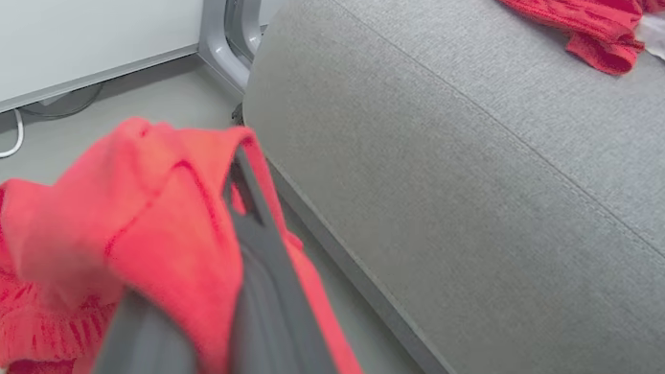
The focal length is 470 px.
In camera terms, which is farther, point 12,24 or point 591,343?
point 12,24

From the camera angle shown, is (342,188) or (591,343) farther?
(342,188)

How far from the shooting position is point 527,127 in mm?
382

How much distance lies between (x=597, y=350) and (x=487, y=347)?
0.087 m

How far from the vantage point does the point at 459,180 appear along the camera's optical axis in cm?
40.1

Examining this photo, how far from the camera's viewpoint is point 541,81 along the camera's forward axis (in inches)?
15.84

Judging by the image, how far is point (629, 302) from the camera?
34.9 centimetres

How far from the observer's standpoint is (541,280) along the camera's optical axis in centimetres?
37.8

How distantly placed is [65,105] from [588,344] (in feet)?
2.311

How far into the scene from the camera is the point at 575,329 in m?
0.371

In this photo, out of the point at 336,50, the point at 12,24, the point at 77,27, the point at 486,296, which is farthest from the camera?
the point at 77,27

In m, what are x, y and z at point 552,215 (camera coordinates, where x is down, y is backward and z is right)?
(0.018, -0.368, 0.149)

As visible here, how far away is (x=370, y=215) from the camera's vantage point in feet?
1.585

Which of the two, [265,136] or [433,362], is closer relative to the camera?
[433,362]

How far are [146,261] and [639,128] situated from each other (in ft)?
1.334

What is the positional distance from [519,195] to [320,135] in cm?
19.6

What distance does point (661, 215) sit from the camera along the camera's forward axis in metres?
0.352

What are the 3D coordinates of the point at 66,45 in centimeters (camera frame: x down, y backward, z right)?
(-19.3, -57.2, -36.4)

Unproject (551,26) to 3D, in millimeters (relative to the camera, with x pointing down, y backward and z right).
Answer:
(-140, -436, 188)

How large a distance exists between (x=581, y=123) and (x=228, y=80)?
0.530 meters

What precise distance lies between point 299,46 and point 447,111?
173 mm

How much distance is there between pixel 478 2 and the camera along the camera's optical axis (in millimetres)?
463

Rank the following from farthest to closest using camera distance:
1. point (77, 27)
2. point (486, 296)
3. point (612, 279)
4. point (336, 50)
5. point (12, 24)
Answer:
1. point (77, 27)
2. point (12, 24)
3. point (336, 50)
4. point (486, 296)
5. point (612, 279)
